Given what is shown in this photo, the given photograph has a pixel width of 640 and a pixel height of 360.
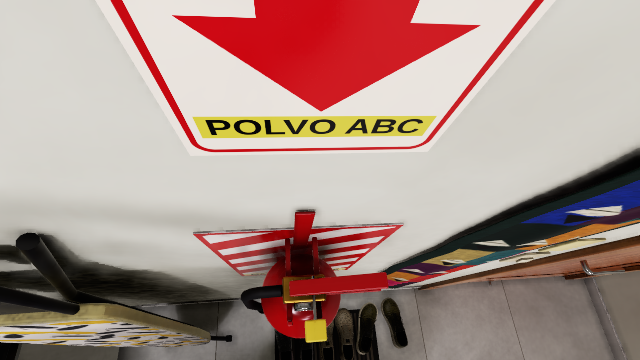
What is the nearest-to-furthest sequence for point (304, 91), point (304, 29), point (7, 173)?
point (304, 29) < point (304, 91) < point (7, 173)

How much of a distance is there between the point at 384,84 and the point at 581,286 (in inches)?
102.32

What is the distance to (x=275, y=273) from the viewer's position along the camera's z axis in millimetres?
502

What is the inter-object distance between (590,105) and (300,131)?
193 mm

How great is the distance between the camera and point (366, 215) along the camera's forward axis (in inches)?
15.88

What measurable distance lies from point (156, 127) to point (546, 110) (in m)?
0.254

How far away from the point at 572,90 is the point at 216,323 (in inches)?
75.25

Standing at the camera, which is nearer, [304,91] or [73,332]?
[304,91]

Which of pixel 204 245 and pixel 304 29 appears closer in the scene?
pixel 304 29

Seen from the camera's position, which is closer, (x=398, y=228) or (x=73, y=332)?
(x=398, y=228)

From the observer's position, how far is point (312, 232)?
1.485 feet

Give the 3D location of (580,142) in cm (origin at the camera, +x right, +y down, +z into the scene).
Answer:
(21.4, -3.1, 25.3)

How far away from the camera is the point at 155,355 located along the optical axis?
1.641m

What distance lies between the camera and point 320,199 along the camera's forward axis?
33.4 cm

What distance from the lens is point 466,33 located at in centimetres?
13.9

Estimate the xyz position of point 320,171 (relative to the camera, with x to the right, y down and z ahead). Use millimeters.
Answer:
(0, -7, 269)

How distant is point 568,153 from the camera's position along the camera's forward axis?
27.1 centimetres

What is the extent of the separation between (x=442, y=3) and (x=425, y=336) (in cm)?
202.7

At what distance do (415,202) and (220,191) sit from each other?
222 millimetres

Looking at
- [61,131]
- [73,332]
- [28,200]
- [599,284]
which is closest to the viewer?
[61,131]

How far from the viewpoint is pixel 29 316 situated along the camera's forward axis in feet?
1.691

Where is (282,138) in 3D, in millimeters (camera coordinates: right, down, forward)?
(-26, -28, 210)

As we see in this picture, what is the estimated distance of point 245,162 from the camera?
0.243 metres
